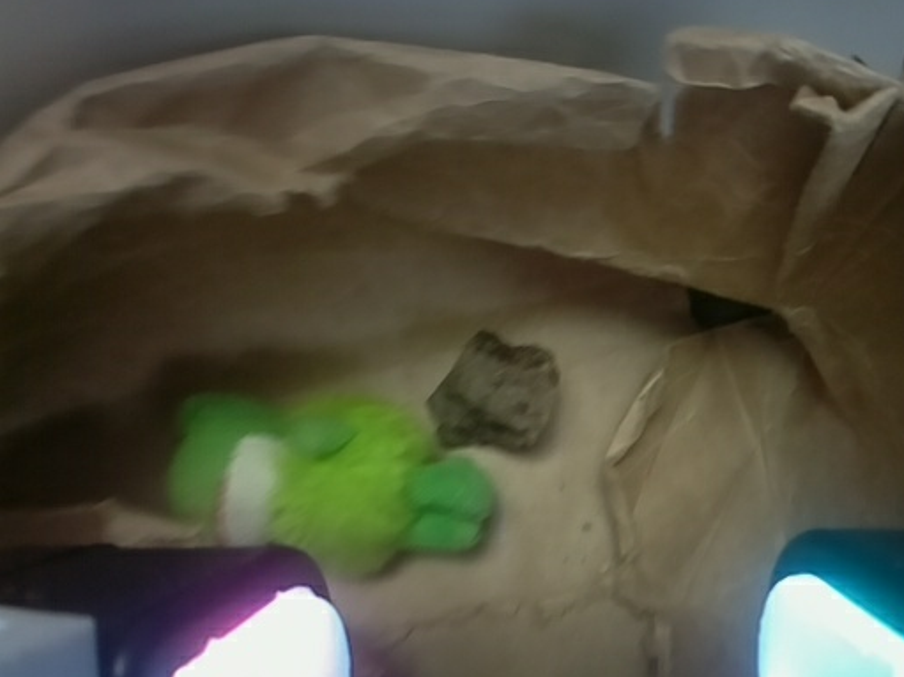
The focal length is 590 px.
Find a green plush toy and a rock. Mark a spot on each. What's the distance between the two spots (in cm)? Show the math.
Green plush toy: at (344, 478), depth ≈ 13.2 cm
Rock: at (492, 391), depth ≈ 14.5 cm
Difference in the image plane ≈ 3.8 cm
Depth difference = 14.5 − 13.2 = 1.3 cm
Total distance = √(difference in the image plane² + depth difference²) = √(3.8² + 1.3²) = 4.0 cm
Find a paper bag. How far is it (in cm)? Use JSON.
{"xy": [846, 373], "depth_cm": 14.3}
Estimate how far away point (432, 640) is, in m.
0.156
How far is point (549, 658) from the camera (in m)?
0.158
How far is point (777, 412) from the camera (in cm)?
17.1
